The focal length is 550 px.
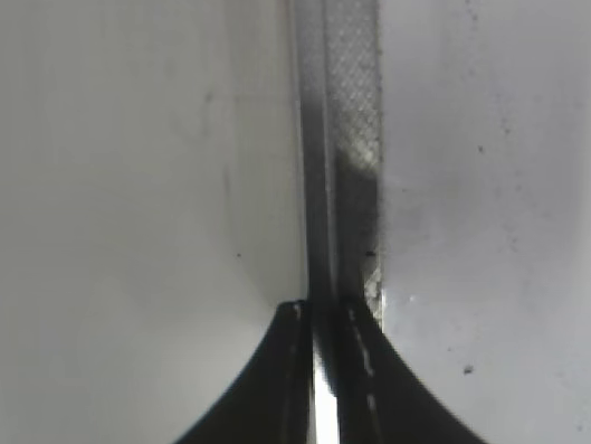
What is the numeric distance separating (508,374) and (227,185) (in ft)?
0.258

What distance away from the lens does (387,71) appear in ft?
0.347

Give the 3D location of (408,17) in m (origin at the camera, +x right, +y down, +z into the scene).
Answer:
(0.021, -0.039, 0.103)

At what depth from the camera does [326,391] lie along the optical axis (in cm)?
11.4

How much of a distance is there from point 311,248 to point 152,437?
6.0cm

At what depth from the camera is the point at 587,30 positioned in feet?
0.346

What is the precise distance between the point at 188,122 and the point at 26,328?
2.29 inches

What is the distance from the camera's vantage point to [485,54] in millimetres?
106

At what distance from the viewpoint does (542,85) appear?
4.27 inches

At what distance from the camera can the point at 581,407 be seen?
13.4cm

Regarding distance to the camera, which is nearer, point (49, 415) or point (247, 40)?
point (247, 40)

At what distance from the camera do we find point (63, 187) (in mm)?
113

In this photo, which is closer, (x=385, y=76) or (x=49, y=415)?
(x=385, y=76)

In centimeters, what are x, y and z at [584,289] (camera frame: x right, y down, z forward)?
(6.5, 1.5, 12.3)

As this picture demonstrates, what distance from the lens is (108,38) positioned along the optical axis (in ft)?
0.340

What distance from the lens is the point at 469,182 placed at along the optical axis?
0.376 feet

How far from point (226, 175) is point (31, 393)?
2.67 inches

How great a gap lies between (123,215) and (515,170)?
8.2 cm

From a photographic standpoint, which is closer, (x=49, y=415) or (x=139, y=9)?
(x=139, y=9)

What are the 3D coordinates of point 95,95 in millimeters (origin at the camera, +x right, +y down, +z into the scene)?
(-39, -25, 107)
